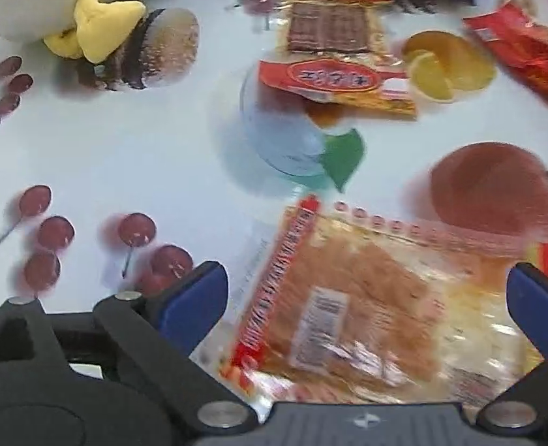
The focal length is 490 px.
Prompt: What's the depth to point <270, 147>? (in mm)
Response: Around 253 mm.

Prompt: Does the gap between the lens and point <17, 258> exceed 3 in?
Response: Yes.

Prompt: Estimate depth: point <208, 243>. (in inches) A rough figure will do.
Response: 8 in, roughly.

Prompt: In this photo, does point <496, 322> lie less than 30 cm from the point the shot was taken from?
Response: Yes.

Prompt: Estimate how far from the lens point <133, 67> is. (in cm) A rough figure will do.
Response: 29 cm.

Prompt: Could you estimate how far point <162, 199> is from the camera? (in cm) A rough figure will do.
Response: The camera is 23 cm from point <162, 199>.

